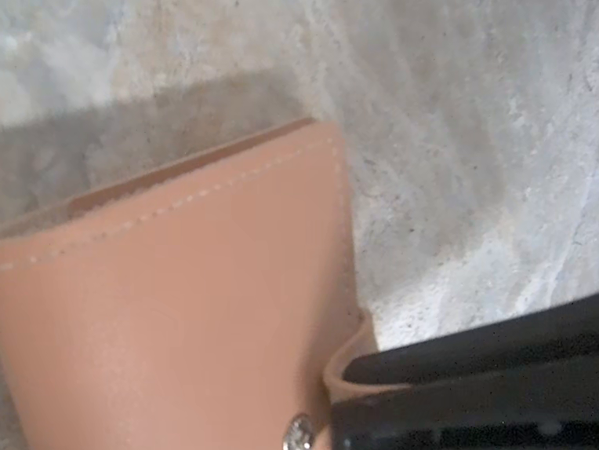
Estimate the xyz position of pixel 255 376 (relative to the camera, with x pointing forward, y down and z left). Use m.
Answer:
(0.097, 0.026, 0.008)

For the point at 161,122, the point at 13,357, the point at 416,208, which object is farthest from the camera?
the point at 416,208

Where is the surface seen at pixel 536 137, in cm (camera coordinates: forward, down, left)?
(20.0, -2.3, -6.8)

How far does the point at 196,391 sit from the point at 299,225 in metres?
0.036

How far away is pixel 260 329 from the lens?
0.098 m

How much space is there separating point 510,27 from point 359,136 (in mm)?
69

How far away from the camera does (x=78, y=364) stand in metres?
0.069

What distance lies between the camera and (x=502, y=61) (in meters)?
0.182

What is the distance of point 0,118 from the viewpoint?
74 millimetres

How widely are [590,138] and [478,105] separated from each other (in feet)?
0.239

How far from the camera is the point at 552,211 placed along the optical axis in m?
0.214

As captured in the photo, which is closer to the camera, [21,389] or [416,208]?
[21,389]

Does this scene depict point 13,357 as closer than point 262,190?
Yes

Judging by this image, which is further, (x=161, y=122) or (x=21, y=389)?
(x=161, y=122)

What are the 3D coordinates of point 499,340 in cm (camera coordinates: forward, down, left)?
(10.0, 1.9, -3.1)

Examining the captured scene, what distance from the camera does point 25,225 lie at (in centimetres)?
7.5

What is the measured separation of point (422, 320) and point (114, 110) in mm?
107

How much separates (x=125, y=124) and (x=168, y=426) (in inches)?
1.93

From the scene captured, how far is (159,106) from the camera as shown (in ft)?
0.315

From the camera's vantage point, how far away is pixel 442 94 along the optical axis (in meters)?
0.161

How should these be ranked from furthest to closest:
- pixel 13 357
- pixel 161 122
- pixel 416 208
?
1. pixel 416 208
2. pixel 161 122
3. pixel 13 357

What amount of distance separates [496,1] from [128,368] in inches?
5.76

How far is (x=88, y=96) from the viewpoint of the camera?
8.5 cm
